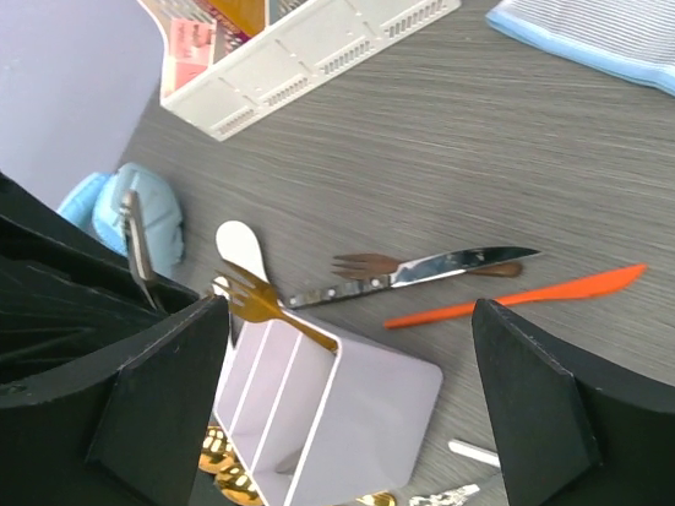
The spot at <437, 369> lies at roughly 34.2 cm from the camera.
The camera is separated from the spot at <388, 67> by 47.1 cm.
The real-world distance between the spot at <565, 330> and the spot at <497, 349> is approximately 21.4 cm.
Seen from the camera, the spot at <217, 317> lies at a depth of 14.1 cm.
